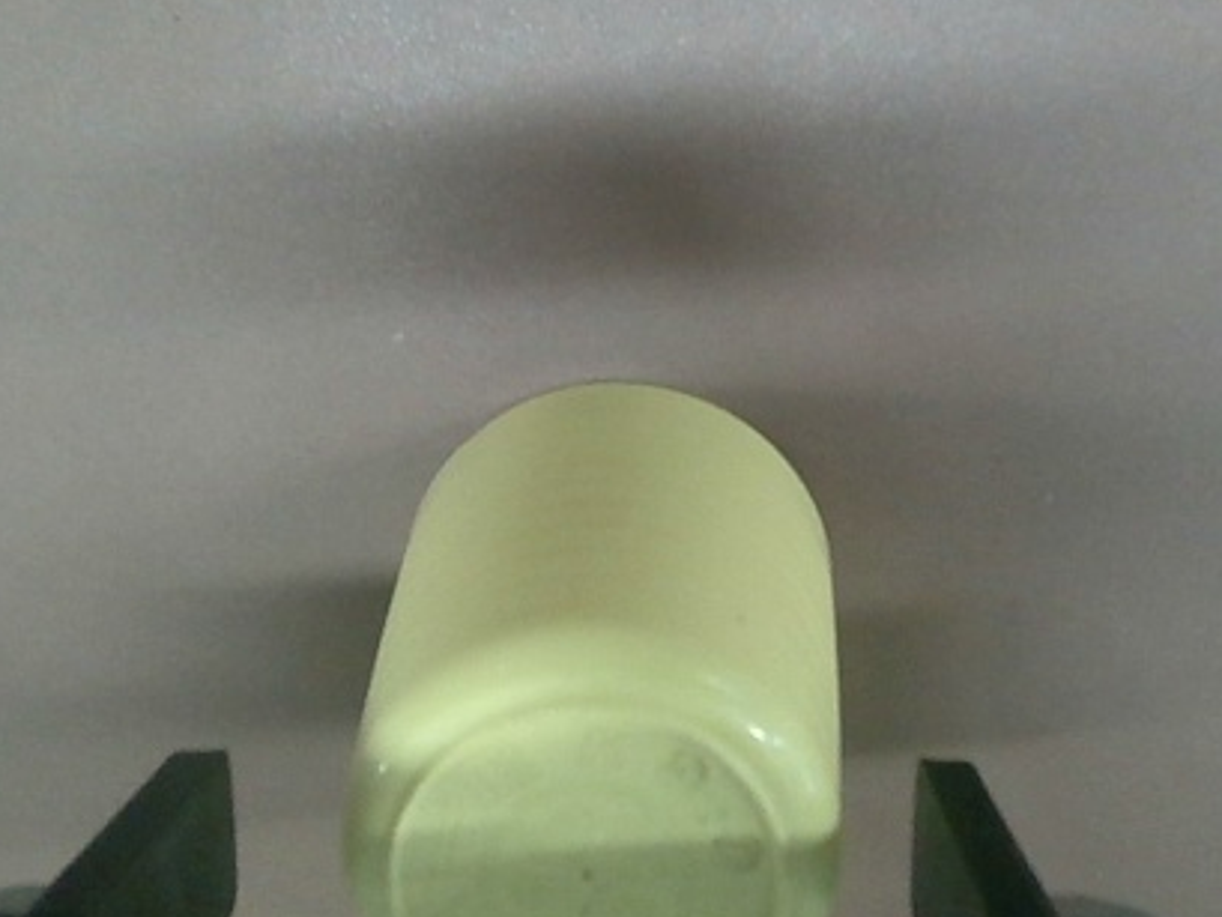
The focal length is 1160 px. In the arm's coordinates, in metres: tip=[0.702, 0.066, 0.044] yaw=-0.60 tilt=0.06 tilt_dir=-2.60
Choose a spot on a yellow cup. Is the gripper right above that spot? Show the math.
Yellow cup: pixel (599, 781)
Spot straight below the gripper: (585, 786)
Offset right in the image ~ 0.005 m
Offset up in the image ~ 0.024 m
Image right, in the arm's axes = (cos(yaw), sin(yaw)) = (cos(-0.60), sin(-0.60)) = (0.825, -0.565)
Image up, in the arm's axes = (-sin(yaw), cos(yaw)) = (0.565, 0.825)
Move = offset right * image right + offset up * image up = 0.005 * (0.825, -0.565) + 0.024 * (0.565, 0.825) = (0.018, 0.017) m
Goal = tip + move = (0.702, 0.066) + (0.018, 0.017) = (0.720, 0.083) m
Distance to move = sqrt(0.018**2 + 0.017**2) = 0.025 m
Lined up (within 0.02 m)? 0.025 >= 0.02, so no
